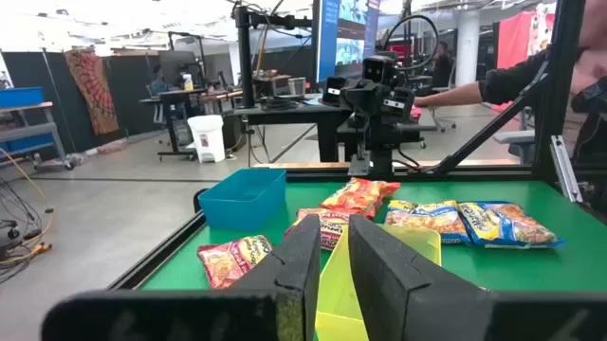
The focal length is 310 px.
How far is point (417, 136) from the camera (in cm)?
107.6
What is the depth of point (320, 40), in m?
0.98
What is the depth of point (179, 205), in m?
2.93
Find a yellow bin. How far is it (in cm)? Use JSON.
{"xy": [340, 325], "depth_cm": 28.5}
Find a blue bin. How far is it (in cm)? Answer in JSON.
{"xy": [229, 209], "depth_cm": 57.7}
